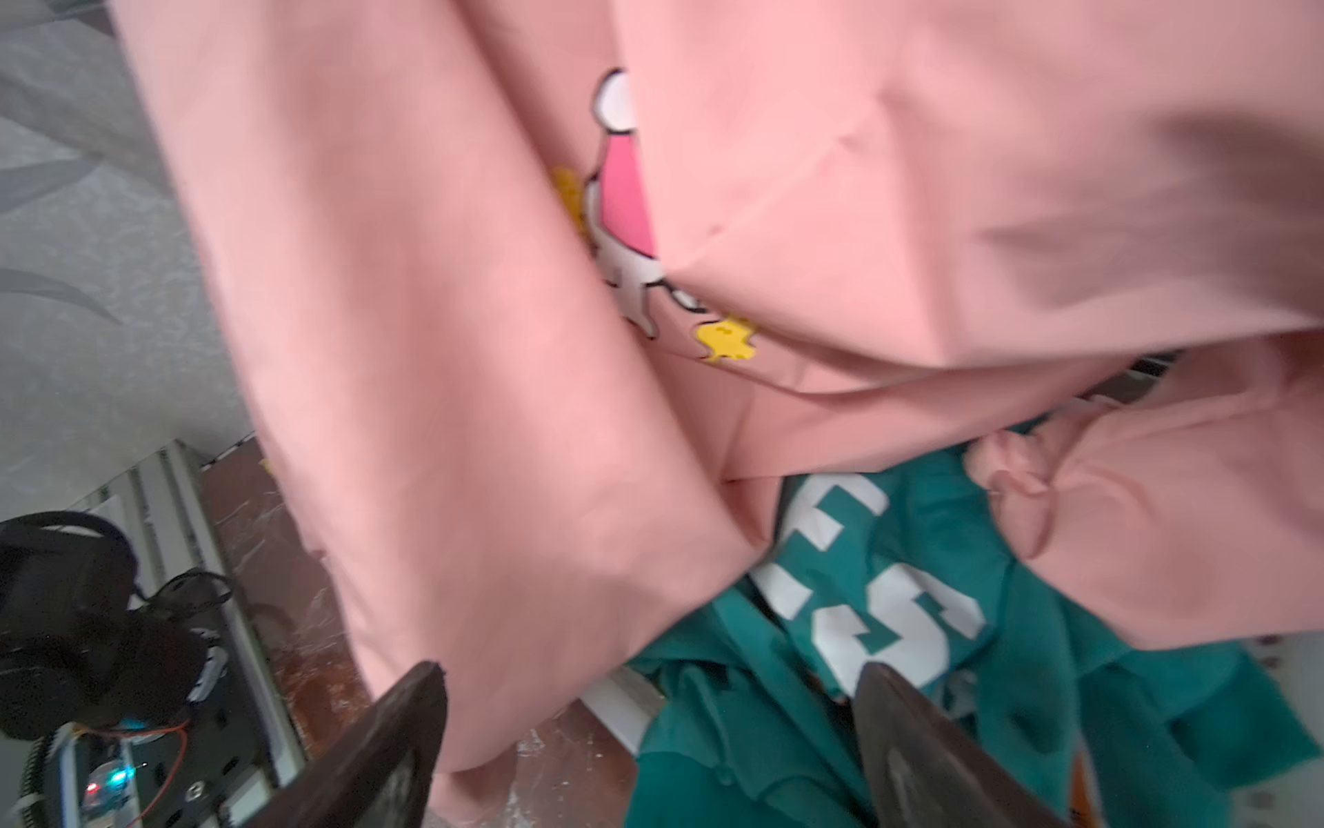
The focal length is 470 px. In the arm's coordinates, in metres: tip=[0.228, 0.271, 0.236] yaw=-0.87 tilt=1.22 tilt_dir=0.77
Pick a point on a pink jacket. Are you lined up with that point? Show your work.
Pink jacket: at (894, 211)
Going straight down, the gripper lands at: (698, 764)
Gap right in the picture: about 0.061 m
Gap up in the picture: about 0.069 m
Picture right, in the arm's axes = (cos(yaw), sin(yaw)) = (cos(-0.87), sin(-0.87)) = (0.645, -0.764)
Picture up, in the arm's axes = (-sin(yaw), cos(yaw)) = (0.764, 0.645)
Move = gap right * picture right + gap up * picture up = 0.061 * (0.645, -0.764) + 0.069 * (0.764, 0.645) = (0.092, -0.002) m
Goal = tip + move = (0.228, 0.271) + (0.092, -0.002) = (0.320, 0.269) m
Distance to move = sqrt(0.092^2 + (-0.002)^2) = 0.092 m
Lined up (within 0.02 m)? 0.092 >= 0.02, so no
